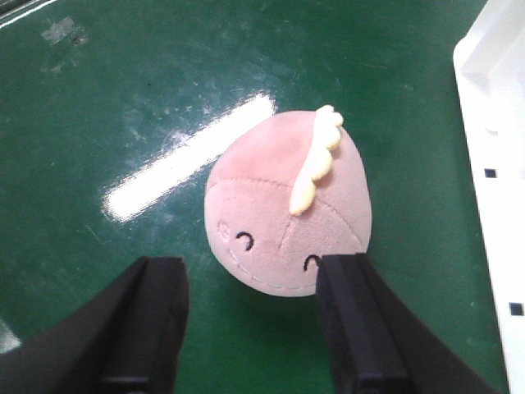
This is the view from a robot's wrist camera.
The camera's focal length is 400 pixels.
the pinkish plush ball measured width (cm) ... 8
the pinkish plush ball-the bright glare @ (146, 185) closer to camera ... pinkish plush ball
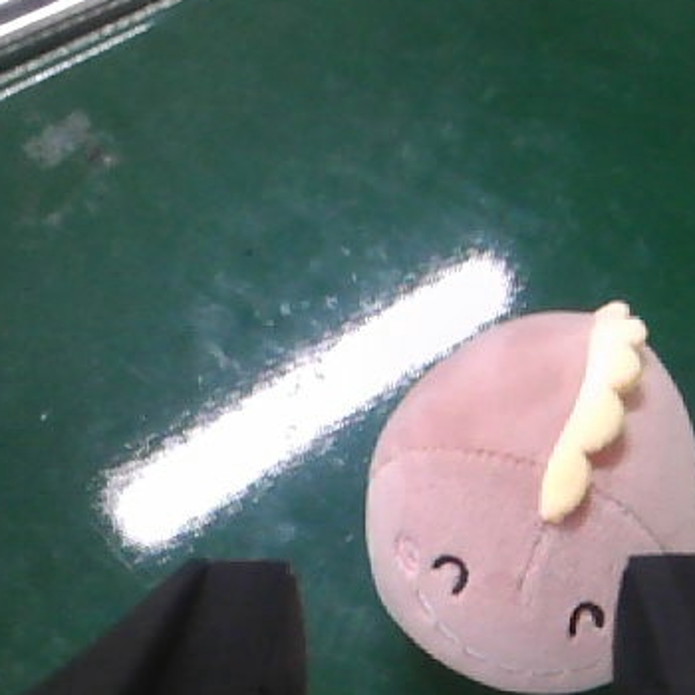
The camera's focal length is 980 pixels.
the bright glare @ (159, 495)-the pinkish plush ball closer to camera ... pinkish plush ball
